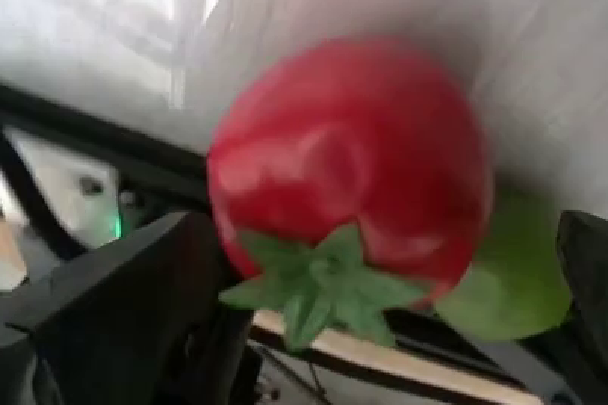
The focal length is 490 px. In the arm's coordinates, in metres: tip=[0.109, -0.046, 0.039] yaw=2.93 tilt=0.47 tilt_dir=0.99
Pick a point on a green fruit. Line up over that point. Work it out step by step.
Green fruit: at (518, 281)
Going straight down, the gripper lands at: (376, 237)
Offset right in the image: about 0.041 m
Offset up in the image: about -0.032 m
Image right, in the arm's axes = (cos(yaw), sin(yaw)) = (cos(2.93), sin(2.93)) = (-0.978, 0.210)
Image up, in the arm's axes = (-sin(yaw), cos(yaw)) = (-0.210, -0.978)
Move = offset right * image right + offset up * image up = 0.041 * (-0.978, 0.210) + (-0.032) * (-0.210, -0.978) = (-0.033, 0.040) m
Target = tip + move = (0.109, -0.046) + (-0.033, 0.040) = (0.076, -0.006) m
Length of the move = sqrt((-0.033)^2 + 0.040^2) = 0.052 m
Lined up to begin with (within 0.02 m)? 0.052 >= 0.02, so no
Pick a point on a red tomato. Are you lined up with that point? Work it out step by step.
Red tomato: at (350, 171)
Going straight down, the gripper lands at: (376, 237)
Offset right in the image: about -0.006 m
Offset up in the image: about 0.024 m
Image right, in the arm's axes = (cos(yaw), sin(yaw)) = (cos(2.93), sin(2.93)) = (-0.978, 0.210)
Image up, in the arm's axes = (-sin(yaw), cos(yaw)) = (-0.210, -0.978)
Move = offset right * image right + offset up * image up = -0.006 * (-0.978, 0.210) + 0.024 * (-0.210, -0.978) = (0.001, -0.025) m
Target = tip + move = (0.109, -0.046) + (0.001, -0.025) = (0.110, -0.071) m
Length of the move = sqrt(0.001^2 + (-0.025)^2) = 0.025 m
Lined up (within 0.02 m)? 0.025 >= 0.02, so no
